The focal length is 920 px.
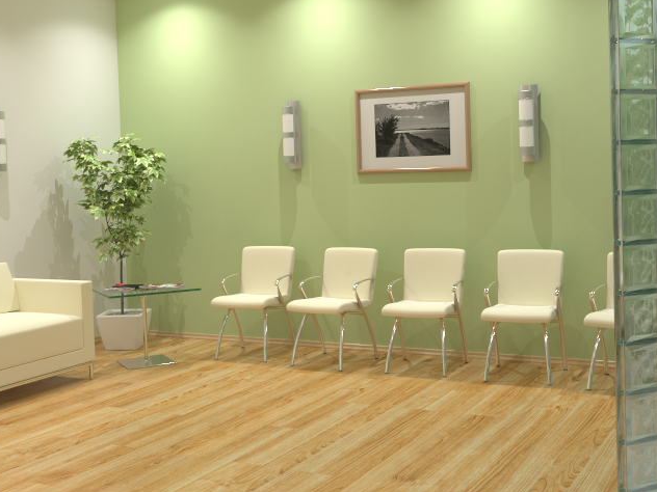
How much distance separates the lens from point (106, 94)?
8625mm

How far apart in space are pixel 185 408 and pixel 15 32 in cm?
364

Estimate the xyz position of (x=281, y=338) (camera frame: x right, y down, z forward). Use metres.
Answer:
(-0.41, 0.81, 8.15)

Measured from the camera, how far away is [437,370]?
22.7ft

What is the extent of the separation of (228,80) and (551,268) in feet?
10.9

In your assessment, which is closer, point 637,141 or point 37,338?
point 637,141

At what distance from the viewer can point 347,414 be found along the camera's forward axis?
19.0 feet

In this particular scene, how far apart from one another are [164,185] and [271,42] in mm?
1725

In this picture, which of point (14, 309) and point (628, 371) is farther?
point (14, 309)

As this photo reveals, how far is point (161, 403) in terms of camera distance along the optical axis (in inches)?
245

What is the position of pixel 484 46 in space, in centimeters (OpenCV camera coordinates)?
(121, -155, 703)

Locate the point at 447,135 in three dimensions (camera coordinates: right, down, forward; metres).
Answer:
(0.94, -0.88, 7.24)

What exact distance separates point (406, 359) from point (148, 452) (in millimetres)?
2722

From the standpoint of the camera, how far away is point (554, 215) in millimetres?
6898

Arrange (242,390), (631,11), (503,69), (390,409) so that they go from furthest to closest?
(503,69)
(242,390)
(390,409)
(631,11)

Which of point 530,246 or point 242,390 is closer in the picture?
point 242,390

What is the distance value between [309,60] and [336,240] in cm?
154

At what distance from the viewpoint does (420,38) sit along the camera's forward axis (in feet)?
23.9

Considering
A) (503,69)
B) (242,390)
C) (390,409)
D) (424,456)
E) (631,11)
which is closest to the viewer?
(631,11)

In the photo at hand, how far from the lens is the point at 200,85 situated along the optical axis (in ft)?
27.3

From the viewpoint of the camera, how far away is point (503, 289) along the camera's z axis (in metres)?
6.88

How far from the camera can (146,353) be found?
7.57 meters

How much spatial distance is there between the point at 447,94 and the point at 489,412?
2.68m
